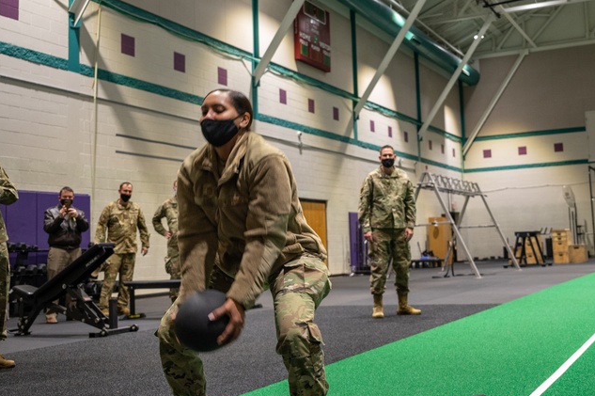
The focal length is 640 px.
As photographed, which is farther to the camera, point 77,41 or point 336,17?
point 336,17

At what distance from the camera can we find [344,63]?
19.8 meters

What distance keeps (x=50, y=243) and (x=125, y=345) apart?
3.70 metres

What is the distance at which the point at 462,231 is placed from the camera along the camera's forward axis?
27.3 metres

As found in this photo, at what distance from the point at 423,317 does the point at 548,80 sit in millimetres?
22201

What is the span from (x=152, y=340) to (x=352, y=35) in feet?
51.3

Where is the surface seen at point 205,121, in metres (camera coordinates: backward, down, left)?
(-2.50, -0.30, 0.36)

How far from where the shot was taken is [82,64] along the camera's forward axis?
11.4 meters

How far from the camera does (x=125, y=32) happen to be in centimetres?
1225

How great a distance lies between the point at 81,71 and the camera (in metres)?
11.4

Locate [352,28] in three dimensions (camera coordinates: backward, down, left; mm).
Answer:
(-20131, -5263, -1720)

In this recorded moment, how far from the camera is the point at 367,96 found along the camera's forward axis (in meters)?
19.8

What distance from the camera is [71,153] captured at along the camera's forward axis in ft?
36.2

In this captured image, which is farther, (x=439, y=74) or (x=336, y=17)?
(x=439, y=74)

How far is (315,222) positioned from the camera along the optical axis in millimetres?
17640

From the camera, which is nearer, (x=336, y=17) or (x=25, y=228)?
(x=25, y=228)

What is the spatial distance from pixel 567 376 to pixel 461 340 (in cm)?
165

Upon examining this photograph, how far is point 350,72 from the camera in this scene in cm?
2004

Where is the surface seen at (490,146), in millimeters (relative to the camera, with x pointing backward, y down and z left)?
(-27758, -2214, -8296)

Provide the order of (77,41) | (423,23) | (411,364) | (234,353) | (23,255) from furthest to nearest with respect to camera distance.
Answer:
(423,23) → (77,41) → (23,255) → (234,353) → (411,364)

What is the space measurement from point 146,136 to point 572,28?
2009 centimetres

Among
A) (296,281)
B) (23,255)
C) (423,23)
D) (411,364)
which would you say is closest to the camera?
(296,281)

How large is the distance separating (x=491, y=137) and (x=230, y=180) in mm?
26800
